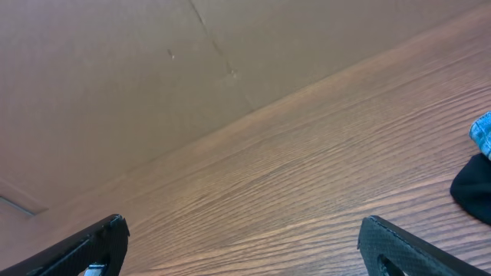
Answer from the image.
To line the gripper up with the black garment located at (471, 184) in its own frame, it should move 20.5 centimetres right and 6.0 centimetres down.
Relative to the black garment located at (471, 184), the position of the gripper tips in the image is lower.
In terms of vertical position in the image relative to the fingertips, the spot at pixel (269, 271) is further down.
